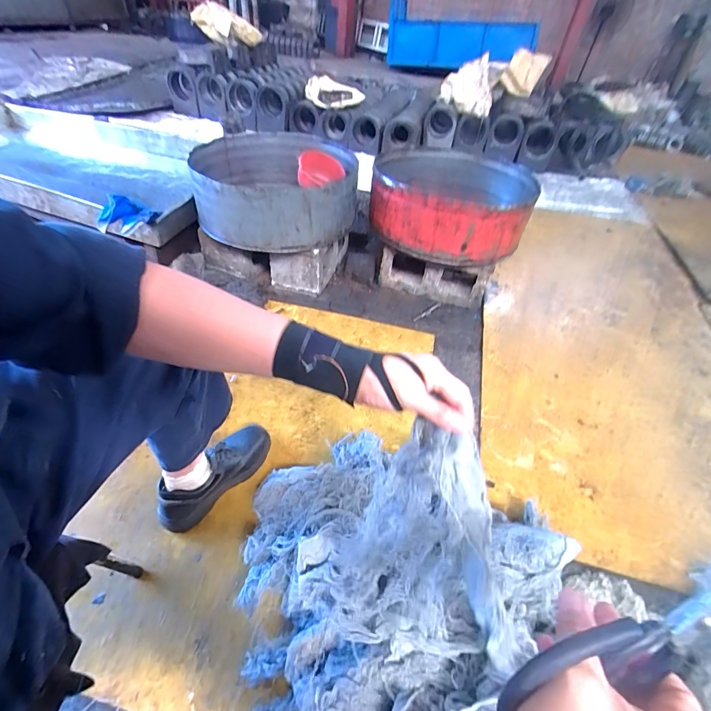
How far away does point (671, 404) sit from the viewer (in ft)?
3.508

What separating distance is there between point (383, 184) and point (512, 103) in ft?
5.853

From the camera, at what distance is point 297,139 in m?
1.467

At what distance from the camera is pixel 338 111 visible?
98.02 inches

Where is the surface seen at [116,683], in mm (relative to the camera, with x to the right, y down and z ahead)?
(-368, 507, 577)

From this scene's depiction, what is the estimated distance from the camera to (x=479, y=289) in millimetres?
1278

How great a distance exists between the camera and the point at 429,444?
0.355 meters

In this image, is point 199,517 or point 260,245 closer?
point 199,517

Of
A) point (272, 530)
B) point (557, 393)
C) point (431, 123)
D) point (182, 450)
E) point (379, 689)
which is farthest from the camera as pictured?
point (431, 123)

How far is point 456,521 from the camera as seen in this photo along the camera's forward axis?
350 millimetres

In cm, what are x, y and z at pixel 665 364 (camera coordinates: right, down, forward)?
(99.3, 2.9, 119.6)

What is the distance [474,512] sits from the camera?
36.4 centimetres

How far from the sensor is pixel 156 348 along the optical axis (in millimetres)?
332

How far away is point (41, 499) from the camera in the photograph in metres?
0.388

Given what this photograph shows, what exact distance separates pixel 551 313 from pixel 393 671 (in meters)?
1.206

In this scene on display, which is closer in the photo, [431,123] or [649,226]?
[649,226]

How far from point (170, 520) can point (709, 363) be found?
5.299 feet

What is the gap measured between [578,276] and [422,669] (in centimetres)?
151.2

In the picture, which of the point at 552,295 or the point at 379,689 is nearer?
the point at 379,689

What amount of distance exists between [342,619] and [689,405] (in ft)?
3.766

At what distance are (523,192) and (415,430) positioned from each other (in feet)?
3.889

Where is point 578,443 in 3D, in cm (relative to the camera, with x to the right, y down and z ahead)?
(57.1, 22.5, 95.7)

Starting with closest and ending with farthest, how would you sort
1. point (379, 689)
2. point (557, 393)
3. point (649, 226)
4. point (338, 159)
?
point (379, 689), point (557, 393), point (338, 159), point (649, 226)
